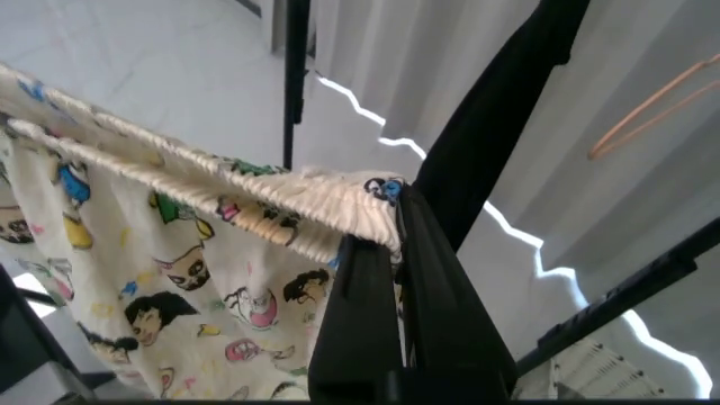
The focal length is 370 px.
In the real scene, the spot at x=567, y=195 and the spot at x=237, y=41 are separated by 166.8 cm, point to point.
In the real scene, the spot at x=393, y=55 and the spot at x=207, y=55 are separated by 92.5 cm, point to point.
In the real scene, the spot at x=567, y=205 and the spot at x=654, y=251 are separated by 26.3 cm, point to point.
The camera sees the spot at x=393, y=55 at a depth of 141.8 cm.
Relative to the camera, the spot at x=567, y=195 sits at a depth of 118.5 cm.
